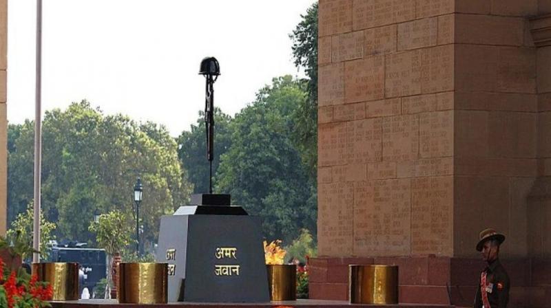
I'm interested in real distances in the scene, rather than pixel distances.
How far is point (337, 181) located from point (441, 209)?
204 centimetres

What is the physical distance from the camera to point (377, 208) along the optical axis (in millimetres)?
18141

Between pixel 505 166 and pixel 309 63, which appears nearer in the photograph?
pixel 505 166

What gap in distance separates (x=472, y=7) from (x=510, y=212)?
7.29 ft

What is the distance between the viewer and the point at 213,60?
1338 centimetres

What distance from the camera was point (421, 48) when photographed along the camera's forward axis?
17578 millimetres

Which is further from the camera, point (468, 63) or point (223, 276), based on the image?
point (468, 63)

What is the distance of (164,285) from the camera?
12.4 m

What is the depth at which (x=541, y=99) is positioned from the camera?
1756cm

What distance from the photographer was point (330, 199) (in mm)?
19000

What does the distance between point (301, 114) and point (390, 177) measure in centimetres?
2434

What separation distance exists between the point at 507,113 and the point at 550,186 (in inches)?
35.9

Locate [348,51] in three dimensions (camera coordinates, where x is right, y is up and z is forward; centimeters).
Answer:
(85, 118, 1881)

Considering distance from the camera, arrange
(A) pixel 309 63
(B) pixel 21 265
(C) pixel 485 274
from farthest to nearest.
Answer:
(A) pixel 309 63, (C) pixel 485 274, (B) pixel 21 265

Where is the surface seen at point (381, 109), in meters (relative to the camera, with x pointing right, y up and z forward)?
(1.18, 0.49, 18.14)

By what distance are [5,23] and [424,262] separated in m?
5.33

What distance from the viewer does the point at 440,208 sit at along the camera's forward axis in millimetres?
17156

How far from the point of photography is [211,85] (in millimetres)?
13297

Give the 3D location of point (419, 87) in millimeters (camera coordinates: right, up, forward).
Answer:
(1555, 716, 17594)

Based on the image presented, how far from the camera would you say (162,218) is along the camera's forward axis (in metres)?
13.1

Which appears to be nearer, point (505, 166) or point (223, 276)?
point (223, 276)

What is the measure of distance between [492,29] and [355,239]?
2.91 m

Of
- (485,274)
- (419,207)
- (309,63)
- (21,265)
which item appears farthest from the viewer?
(309,63)
